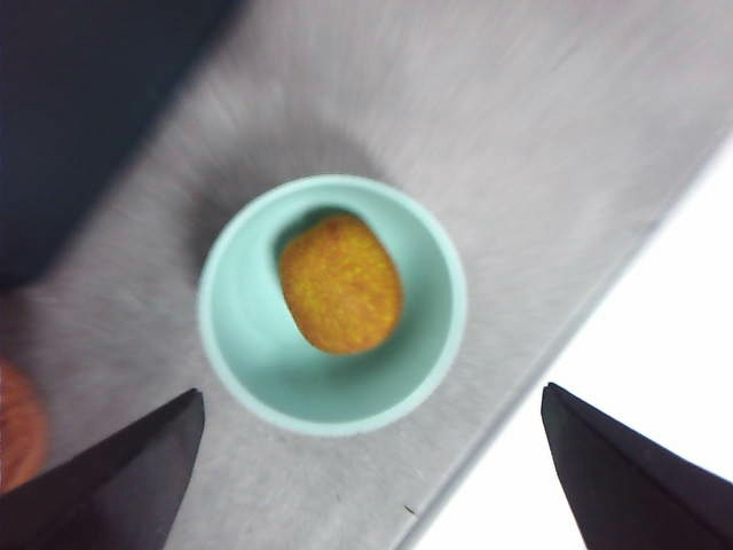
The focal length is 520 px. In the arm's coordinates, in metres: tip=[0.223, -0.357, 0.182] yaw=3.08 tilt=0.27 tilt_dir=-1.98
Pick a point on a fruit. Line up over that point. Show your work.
Fruit: at (339, 280)
Going straight down, the gripper lands at: (352, 309)
Gap right in the image ≈ -0.006 m
Gap up in the image ≈ 0.015 m
Image right, in the arm's axes = (cos(yaw), sin(yaw)) = (cos(3.08), sin(3.08)) = (-0.998, 0.062)
Image up, in the arm's axes = (-sin(yaw), cos(yaw)) = (-0.062, -0.998)
Move = gap right * image right + gap up * image up = -0.006 * (-0.998, 0.062) + 0.015 * (-0.062, -0.998) = (0.005, -0.015) m
New position = tip + move = (0.223, -0.357) + (0.005, -0.015) = (0.228, -0.372) m
Distance to move = sqrt(0.005^2 + (-0.015)^2) = 0.016 m
Lined up to begin with (within 0.02 m)? 0.016 < 0.02, so yes
